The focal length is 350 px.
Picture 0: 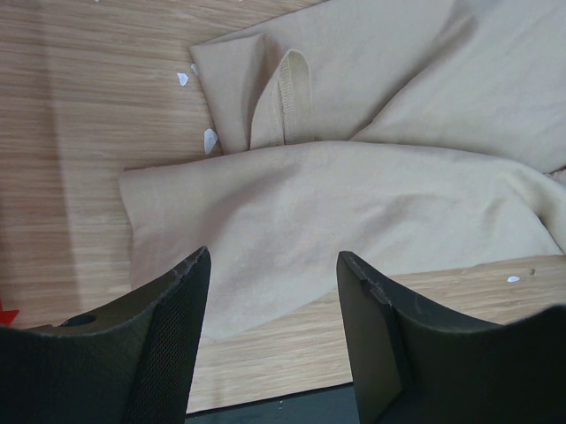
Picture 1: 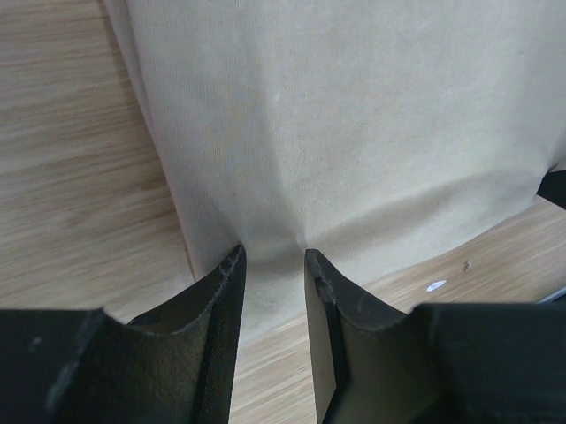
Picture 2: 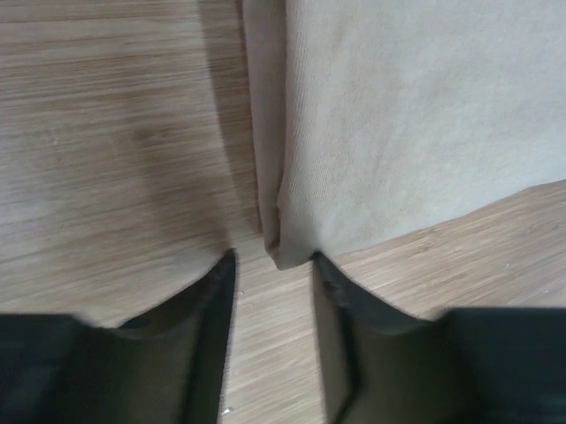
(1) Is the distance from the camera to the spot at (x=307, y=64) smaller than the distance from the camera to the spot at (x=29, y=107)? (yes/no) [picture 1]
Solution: No
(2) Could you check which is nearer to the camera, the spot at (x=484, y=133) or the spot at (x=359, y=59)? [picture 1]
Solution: spot at (x=359, y=59)
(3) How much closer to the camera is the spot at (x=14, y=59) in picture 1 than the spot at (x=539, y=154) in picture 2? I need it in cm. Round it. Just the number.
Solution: 11
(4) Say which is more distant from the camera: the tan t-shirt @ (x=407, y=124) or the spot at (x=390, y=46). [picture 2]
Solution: tan t-shirt @ (x=407, y=124)
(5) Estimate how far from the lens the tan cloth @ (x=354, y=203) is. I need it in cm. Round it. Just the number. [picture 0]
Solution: 27
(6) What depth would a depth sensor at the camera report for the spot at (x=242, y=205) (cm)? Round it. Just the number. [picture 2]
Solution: 14
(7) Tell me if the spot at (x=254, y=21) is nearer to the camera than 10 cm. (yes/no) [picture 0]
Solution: No
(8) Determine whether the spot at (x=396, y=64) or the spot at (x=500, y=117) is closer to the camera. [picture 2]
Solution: spot at (x=396, y=64)
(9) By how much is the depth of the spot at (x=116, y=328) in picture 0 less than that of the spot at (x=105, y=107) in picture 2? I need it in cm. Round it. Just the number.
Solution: 4
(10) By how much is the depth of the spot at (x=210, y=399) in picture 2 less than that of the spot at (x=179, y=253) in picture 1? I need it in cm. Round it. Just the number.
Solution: 5
